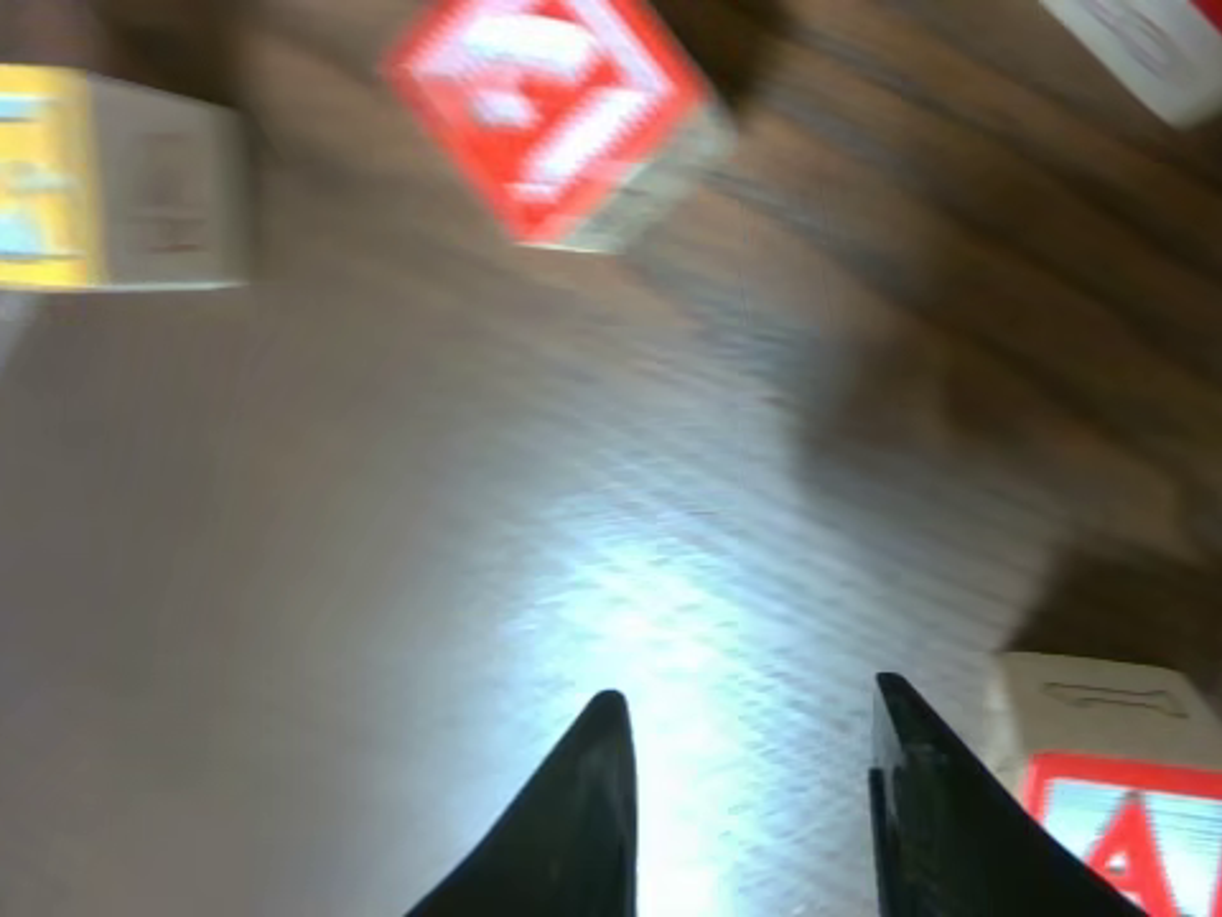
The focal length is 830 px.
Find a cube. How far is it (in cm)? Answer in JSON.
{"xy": [85, 164], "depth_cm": 11.5}
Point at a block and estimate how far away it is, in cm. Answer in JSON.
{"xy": [553, 90], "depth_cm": 10.1}
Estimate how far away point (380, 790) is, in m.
0.164
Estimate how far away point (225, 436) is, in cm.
15.3
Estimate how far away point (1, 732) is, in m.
0.177
